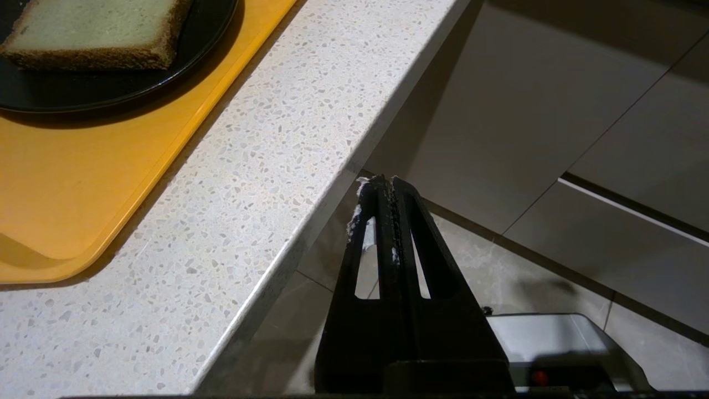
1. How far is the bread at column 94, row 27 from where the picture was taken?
I'd estimate 24.5 cm.
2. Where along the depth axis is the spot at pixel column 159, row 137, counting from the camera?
Somewhere near 23.4 cm.
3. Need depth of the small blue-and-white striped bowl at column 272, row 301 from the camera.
This image doesn't seem to have a small blue-and-white striped bowl in it.
